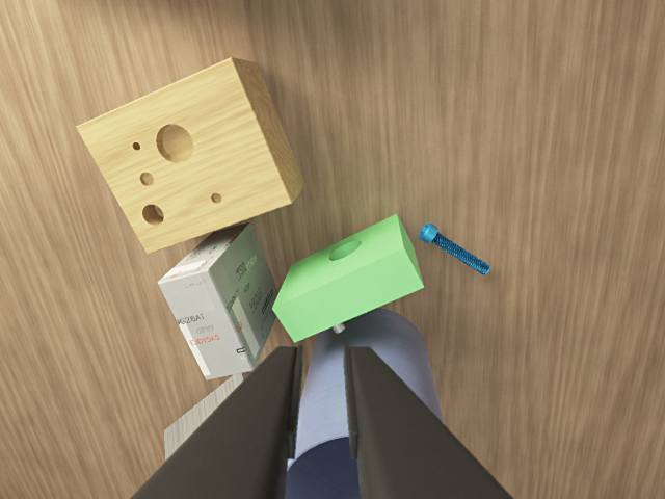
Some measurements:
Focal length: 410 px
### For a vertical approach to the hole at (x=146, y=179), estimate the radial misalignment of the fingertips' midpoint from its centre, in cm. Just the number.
11.1

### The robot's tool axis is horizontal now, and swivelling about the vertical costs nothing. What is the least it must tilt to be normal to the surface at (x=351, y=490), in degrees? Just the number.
1

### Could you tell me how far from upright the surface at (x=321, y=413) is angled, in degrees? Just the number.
1

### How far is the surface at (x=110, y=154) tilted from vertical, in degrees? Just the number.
90

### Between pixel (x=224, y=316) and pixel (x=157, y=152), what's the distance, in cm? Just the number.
9.4

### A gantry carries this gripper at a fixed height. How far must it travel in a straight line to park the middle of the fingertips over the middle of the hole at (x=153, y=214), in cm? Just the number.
10.8

